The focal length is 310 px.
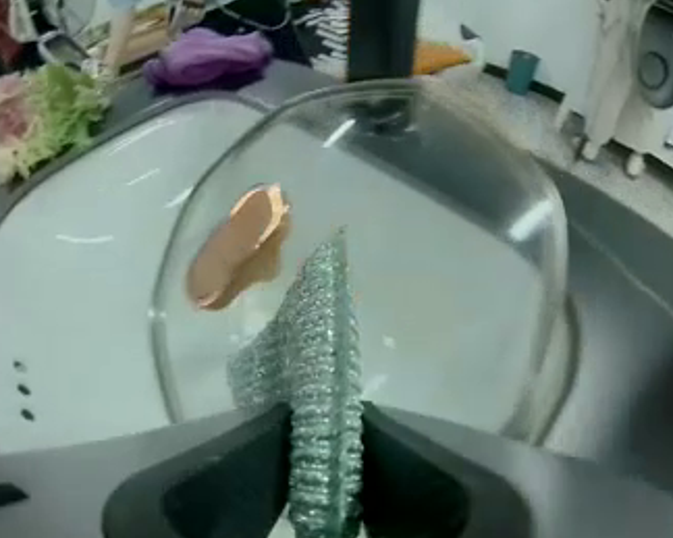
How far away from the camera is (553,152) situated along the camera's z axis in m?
1.488

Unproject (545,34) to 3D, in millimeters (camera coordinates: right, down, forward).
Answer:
(1477, -1625, 1612)

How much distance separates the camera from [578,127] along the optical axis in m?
1.582

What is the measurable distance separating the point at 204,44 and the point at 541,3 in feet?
8.190

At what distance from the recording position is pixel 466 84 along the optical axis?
65.21 inches

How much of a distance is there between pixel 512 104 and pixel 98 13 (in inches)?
167.89

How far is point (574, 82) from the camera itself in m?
1.398

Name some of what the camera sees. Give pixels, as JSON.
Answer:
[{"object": "knob", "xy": [235, 246]}, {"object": "lid", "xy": [497, 246]}]

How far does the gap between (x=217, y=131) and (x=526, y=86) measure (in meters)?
2.485

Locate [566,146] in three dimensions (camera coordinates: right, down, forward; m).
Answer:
(1.362, -0.710, 1.526)

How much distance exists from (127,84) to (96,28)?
404.6 cm

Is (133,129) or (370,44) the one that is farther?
(133,129)

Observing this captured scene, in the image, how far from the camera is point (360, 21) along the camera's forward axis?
0.193 m

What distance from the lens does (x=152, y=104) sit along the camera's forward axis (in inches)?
12.30

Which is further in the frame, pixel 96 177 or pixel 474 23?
pixel 474 23

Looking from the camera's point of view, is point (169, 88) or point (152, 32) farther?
point (152, 32)

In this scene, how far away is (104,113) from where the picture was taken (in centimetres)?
31.4

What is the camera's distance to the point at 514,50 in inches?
71.68
